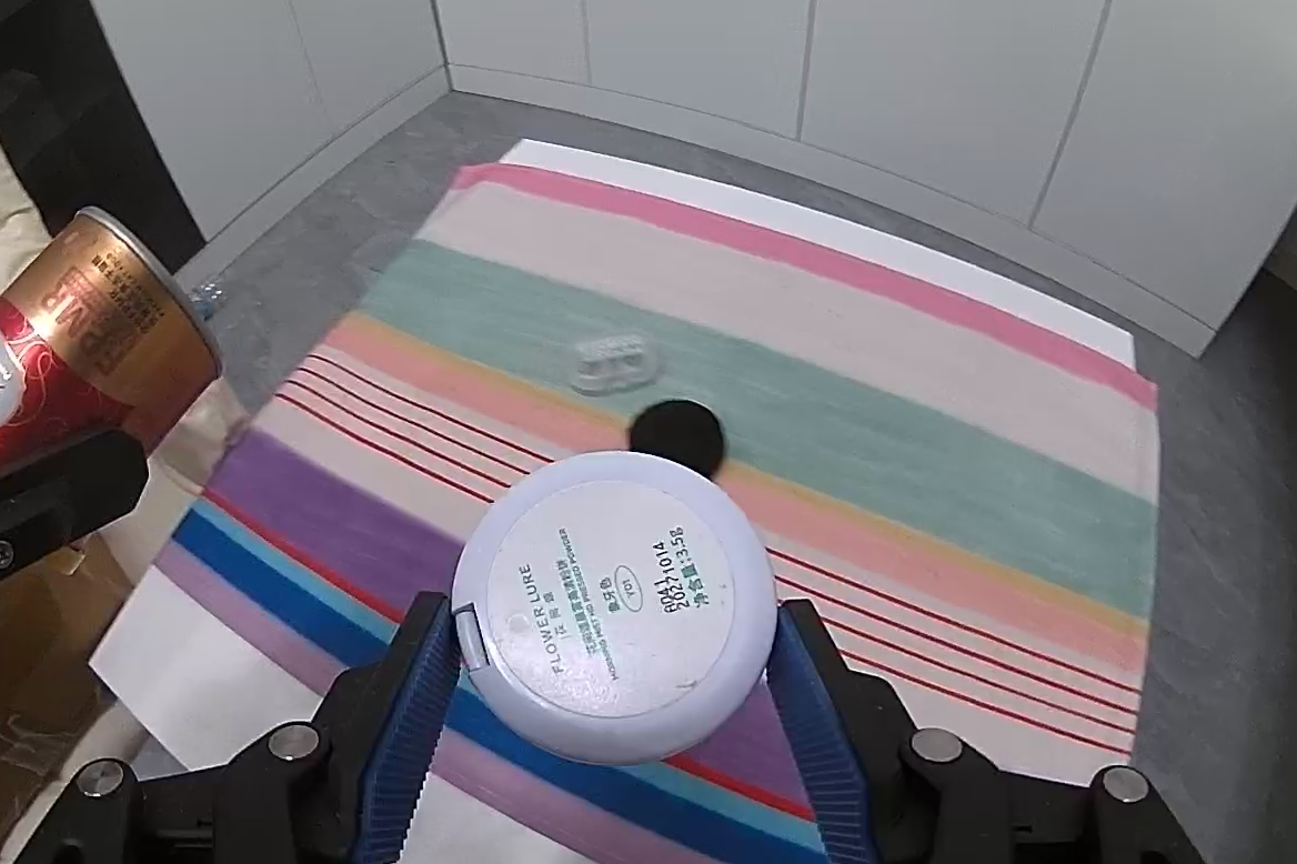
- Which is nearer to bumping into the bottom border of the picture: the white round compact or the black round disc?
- The white round compact.
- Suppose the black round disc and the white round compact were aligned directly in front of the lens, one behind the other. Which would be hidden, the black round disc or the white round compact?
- The black round disc.
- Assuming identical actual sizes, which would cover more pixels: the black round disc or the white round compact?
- The white round compact.
